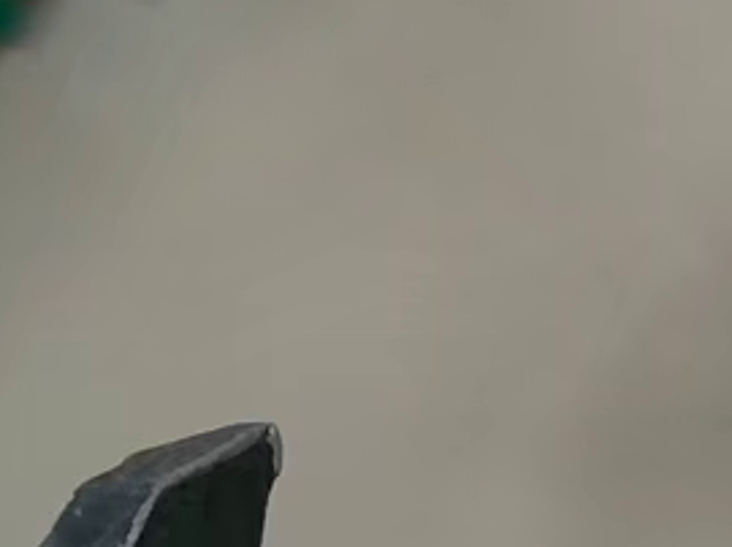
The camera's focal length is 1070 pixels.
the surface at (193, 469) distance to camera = 0.08 meters
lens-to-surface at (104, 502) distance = 0.08 meters
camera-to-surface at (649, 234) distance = 0.17 meters
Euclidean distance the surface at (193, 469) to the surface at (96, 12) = 0.14 meters
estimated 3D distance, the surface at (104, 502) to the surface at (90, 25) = 0.14 meters
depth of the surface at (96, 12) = 0.21 meters
